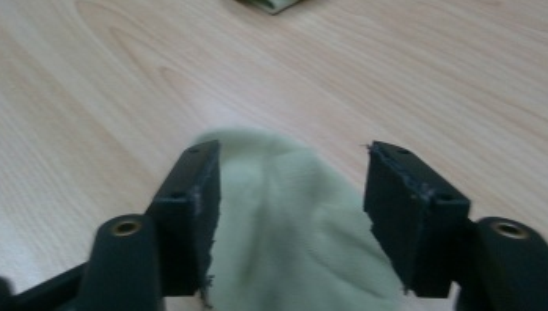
Of the pair the surface at (109, 24) and the pale green cloth located at (297, 255), the one farther out is the surface at (109, 24).
In terms of distance to the camera, between the surface at (124, 175) and the surface at (278, 36) the larger belongs to the surface at (278, 36).
Between the surface at (5, 259) and the surface at (401, 96), the nearer to the camera turns out to be the surface at (5, 259).
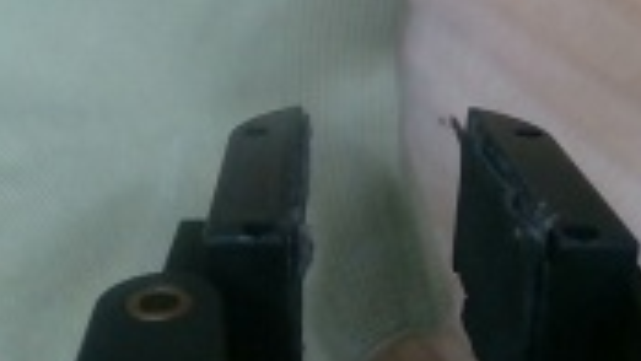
Of the pair the surface at (403, 38) and the surface at (23, 208), the one farther out is the surface at (403, 38).
In terms of distance to the camera, between the surface at (620, 49) and the surface at (547, 233) the larger belongs to the surface at (620, 49).
